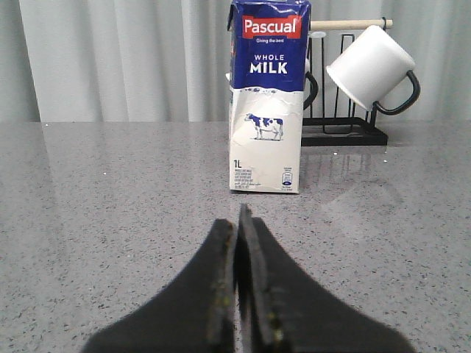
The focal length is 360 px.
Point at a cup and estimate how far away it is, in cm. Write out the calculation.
Pixel: (372, 66)
Edges: (350, 45), (408, 107)
Apparent size = sqrt((408 - 350)**2 + (107 - 45)**2) = 85 px
Real size ~ 11.7 cm
Distance from the camera = focal length * real size / apparent size = 360 * 11.7 / 85 = 49.6 cm
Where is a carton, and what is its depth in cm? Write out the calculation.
Pixel: (270, 29)
Edges: (231, 93), (303, 97)
Apparent size = sqrt((303 - 231)**2 + (97 - 93)**2) = 72 px
Real size ~ 7.0 cm
Distance from the camera = focal length * real size / apparent size = 360 * 7.0 / 72 = 35.0 cm
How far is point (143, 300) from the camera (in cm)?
24.2
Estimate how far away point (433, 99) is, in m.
0.706
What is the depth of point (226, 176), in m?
0.445
